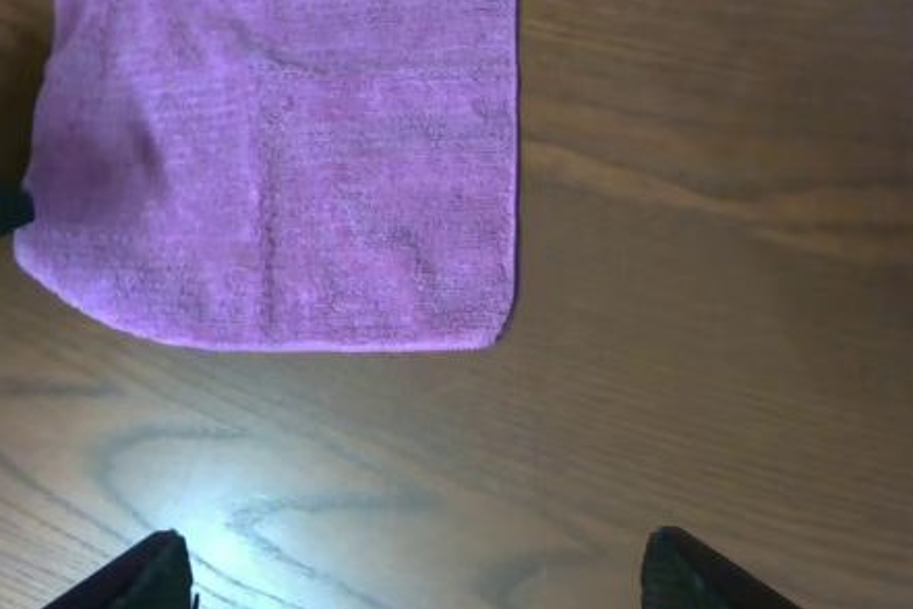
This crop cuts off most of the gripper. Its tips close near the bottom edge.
Camera view: the purple cloth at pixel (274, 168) left or right of the gripper?
[A] right
[B] left
Answer: B
In gripper-forward terms, how far away is the purple cloth from the tips?
[A] 178 mm
[B] 315 mm
[C] 101 mm
[D] 558 mm
Answer: B
